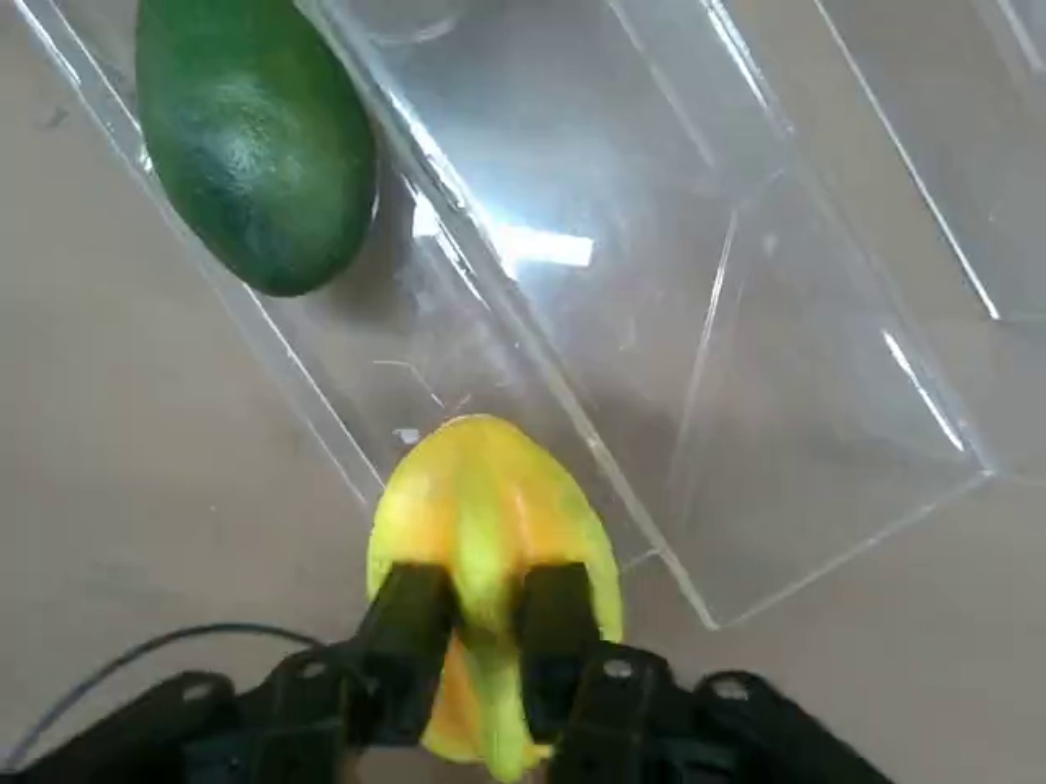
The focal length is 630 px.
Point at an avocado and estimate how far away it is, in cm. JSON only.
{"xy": [259, 139], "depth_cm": 15.2}
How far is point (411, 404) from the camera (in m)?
0.24
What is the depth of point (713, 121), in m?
0.23
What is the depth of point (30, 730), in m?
0.27
